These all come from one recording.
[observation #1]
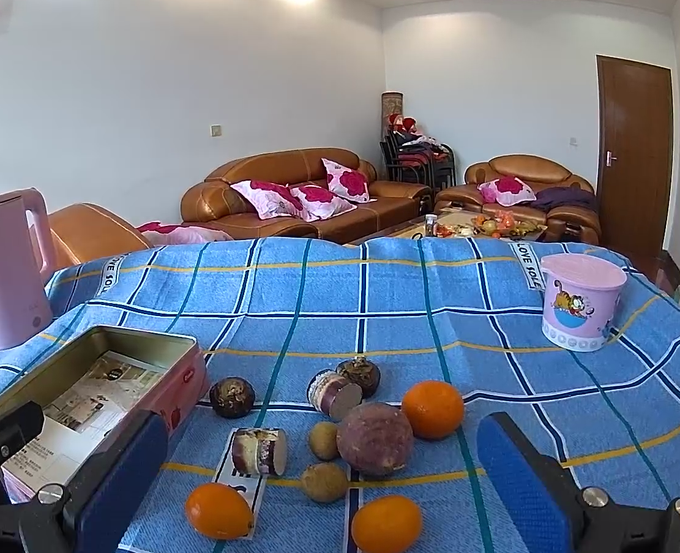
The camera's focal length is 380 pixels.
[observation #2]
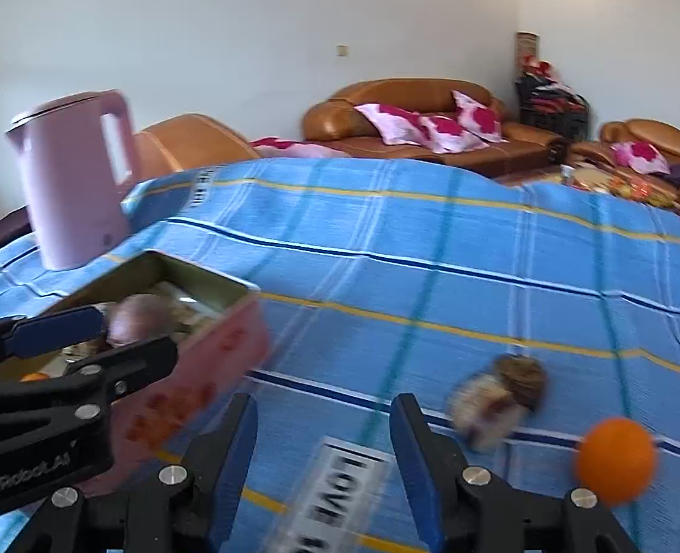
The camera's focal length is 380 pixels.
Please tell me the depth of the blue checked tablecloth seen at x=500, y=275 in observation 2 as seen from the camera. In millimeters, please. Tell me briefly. Roughly 305 millimetres.
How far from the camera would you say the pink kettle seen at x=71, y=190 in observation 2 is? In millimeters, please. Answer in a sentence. That's 360 millimetres.
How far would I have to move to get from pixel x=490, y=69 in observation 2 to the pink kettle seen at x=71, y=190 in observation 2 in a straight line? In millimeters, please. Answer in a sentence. I get 4009 millimetres.
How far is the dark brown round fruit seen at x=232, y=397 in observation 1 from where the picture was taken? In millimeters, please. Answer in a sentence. It's about 279 millimetres away.
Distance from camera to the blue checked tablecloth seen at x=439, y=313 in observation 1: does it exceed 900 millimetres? no
